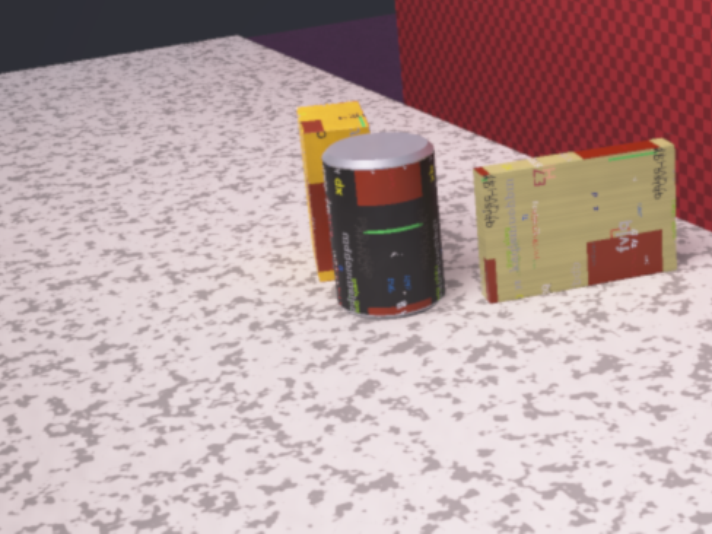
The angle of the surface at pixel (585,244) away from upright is 0 degrees.
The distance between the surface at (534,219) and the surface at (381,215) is 10 centimetres.
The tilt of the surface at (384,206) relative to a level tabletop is 90 degrees.
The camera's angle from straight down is 69 degrees.
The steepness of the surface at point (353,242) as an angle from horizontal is 90 degrees.
